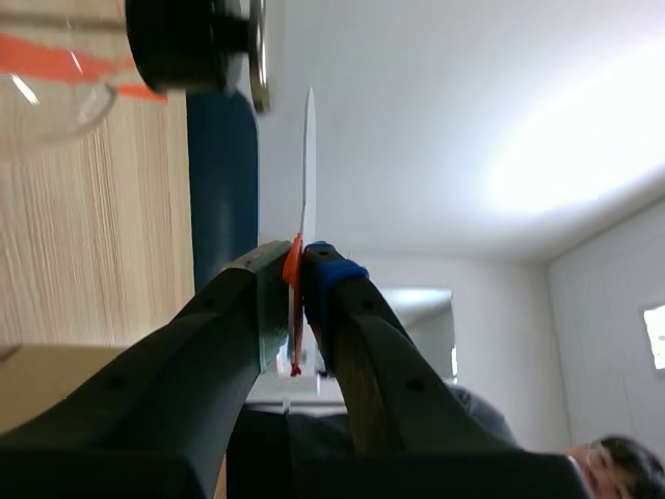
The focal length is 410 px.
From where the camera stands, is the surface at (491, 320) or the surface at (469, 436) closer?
The surface at (469, 436).
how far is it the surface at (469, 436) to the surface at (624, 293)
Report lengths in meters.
~2.53 metres.
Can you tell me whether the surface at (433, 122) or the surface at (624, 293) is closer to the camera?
The surface at (433, 122).
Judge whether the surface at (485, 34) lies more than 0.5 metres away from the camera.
Yes.
